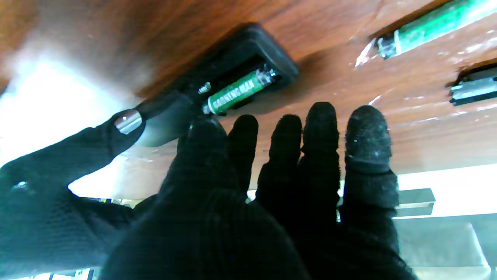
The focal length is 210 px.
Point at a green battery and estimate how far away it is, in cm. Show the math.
Pixel: (259, 78)
Edge pixels: (233, 82), (243, 99)
Span in the image = sqrt((243 - 233)^2 + (99 - 82)^2) = 20 px
Physical span ≈ 1.1 cm
Depth = focal length * physical span / span in the image = 210 * 1.1 / 20 = 11.6 cm
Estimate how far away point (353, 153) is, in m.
0.097
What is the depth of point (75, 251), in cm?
11.8
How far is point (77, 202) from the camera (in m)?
0.120
